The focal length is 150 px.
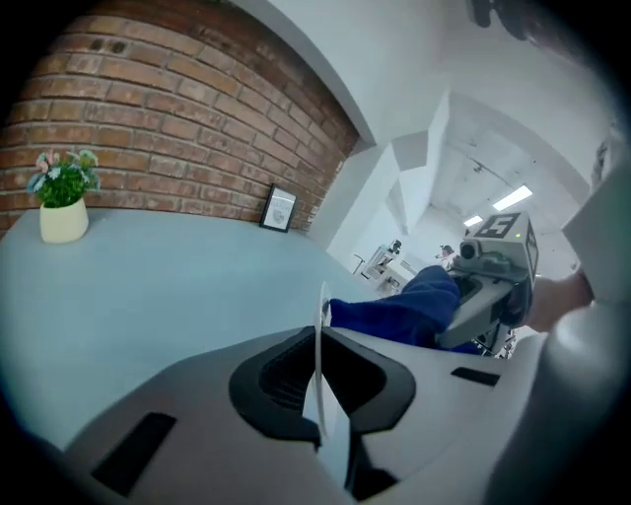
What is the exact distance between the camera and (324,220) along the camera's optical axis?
89.8 cm

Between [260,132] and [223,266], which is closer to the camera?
[223,266]

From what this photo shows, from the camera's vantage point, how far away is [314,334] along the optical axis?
9.8 centimetres

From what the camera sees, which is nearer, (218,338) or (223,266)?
(218,338)

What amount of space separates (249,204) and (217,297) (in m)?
0.449

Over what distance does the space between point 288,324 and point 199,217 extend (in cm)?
47.6

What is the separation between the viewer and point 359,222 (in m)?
0.969

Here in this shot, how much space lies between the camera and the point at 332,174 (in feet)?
2.641

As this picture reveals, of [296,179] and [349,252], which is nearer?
[296,179]

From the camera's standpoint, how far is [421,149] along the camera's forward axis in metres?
0.671

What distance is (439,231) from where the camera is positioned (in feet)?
12.678

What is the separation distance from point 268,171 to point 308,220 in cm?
41.7

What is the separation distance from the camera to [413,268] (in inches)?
107.60

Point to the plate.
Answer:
(317, 379)

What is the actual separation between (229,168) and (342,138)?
1.975 ft

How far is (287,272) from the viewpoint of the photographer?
0.460m

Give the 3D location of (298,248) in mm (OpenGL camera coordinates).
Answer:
(-76, 30, -668)

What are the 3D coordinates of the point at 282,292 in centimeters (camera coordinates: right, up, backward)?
(-8.4, -9.8, -37.3)
